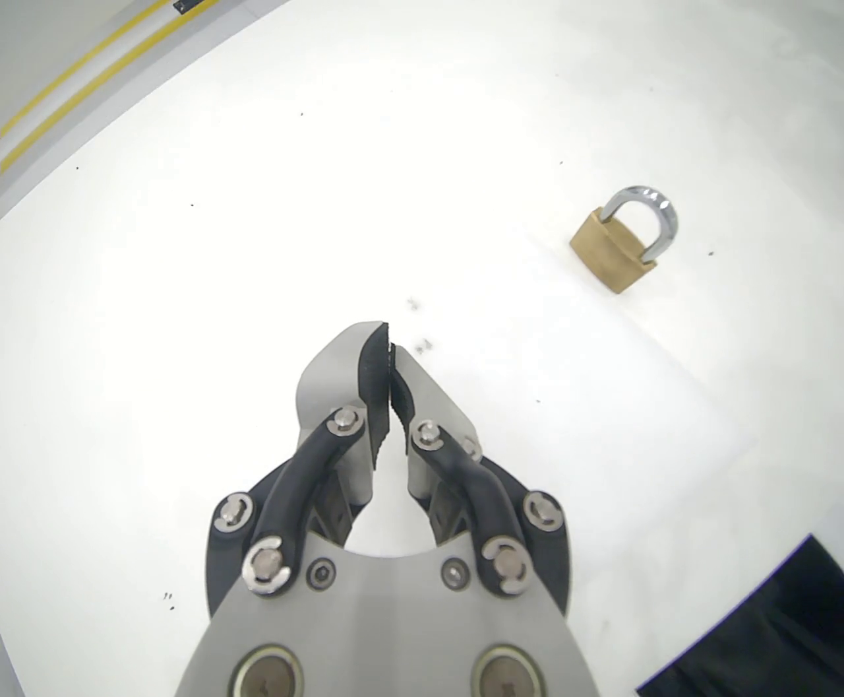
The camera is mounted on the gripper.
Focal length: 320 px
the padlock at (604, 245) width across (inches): 2
